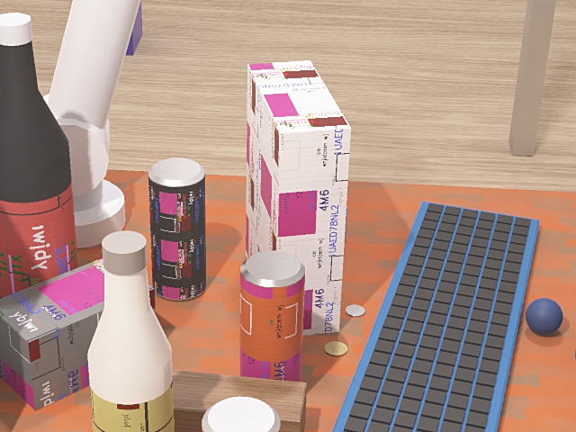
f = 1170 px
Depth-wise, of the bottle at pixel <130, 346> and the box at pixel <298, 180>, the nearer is the bottle.
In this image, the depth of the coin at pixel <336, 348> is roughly one hundred eight centimetres.
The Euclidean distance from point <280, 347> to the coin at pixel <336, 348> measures thirteen centimetres.
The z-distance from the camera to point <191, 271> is one hundred thirteen centimetres.
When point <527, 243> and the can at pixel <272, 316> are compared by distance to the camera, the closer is the can at pixel <272, 316>.
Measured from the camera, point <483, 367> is one hundred four centimetres away.
